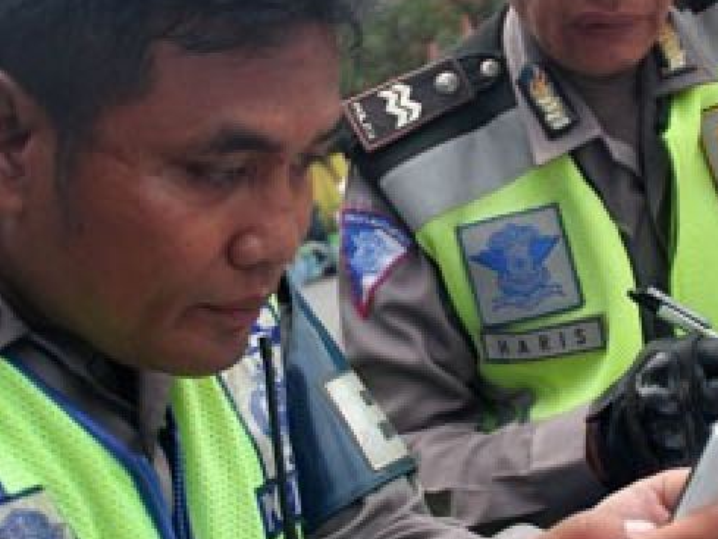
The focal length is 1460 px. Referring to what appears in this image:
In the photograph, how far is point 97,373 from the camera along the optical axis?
53.4 inches

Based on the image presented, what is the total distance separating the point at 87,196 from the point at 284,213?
17 centimetres

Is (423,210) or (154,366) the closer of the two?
(154,366)

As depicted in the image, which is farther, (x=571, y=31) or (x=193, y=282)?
(x=571, y=31)

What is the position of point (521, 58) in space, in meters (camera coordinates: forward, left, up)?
(2.13, -0.24, 0.31)

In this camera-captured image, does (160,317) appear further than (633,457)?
No

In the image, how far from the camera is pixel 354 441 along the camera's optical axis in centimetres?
162

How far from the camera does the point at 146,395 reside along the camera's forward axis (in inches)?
53.5

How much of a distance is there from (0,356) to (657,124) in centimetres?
114

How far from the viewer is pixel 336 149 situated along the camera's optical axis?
1.90 meters

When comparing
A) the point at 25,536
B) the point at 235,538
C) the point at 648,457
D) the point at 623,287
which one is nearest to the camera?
the point at 25,536

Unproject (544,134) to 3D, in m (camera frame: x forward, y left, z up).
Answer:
(2.04, -0.26, 0.19)

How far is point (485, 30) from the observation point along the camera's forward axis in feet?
7.42

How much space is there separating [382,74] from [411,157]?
2698 cm

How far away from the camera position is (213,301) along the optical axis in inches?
50.2

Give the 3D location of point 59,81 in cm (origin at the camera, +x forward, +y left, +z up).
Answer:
(123, 25, 16)

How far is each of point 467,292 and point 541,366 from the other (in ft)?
0.48

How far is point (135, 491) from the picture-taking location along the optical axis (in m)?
1.28

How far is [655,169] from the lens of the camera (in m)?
2.07

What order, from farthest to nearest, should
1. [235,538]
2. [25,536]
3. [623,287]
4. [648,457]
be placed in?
[623,287]
[648,457]
[235,538]
[25,536]

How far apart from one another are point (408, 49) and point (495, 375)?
27.4m

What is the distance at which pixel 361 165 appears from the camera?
6.76ft

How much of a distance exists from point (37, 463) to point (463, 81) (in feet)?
3.56
